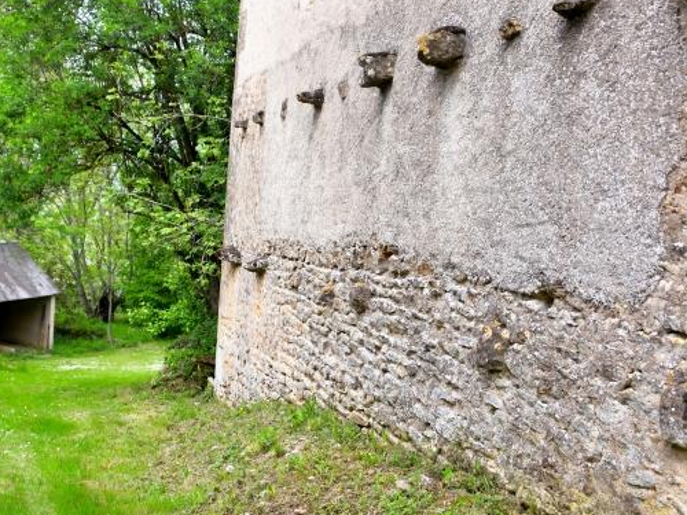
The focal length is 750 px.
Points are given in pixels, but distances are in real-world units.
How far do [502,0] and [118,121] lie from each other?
10813mm

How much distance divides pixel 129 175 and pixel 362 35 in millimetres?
9649

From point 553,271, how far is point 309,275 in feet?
12.2

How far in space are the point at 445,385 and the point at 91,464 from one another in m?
4.46

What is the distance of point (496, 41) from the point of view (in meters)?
4.50

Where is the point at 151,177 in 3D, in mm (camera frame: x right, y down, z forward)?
(-3805, -1581, 14794)

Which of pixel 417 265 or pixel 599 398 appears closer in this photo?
pixel 599 398

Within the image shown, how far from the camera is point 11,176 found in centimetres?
1355

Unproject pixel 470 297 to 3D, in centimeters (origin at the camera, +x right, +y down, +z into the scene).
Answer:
(78, 25, 465)

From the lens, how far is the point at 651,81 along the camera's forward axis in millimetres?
3309

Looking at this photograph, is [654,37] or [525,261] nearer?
[654,37]

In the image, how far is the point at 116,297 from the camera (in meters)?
31.5

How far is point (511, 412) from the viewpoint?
166 inches

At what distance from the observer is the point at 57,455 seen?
816 centimetres

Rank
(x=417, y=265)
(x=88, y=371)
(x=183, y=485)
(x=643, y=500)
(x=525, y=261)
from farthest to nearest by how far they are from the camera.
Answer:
1. (x=88, y=371)
2. (x=183, y=485)
3. (x=417, y=265)
4. (x=525, y=261)
5. (x=643, y=500)

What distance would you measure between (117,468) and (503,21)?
18.2 ft

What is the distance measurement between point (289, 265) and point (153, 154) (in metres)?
7.32

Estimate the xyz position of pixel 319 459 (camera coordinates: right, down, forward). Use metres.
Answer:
(-0.18, 1.52, 5.62)

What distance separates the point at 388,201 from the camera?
228 inches

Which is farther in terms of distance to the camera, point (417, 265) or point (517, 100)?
point (417, 265)

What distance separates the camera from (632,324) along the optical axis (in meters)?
3.37

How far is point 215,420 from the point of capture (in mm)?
8887

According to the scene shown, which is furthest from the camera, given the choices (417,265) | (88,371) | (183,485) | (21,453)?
(88,371)
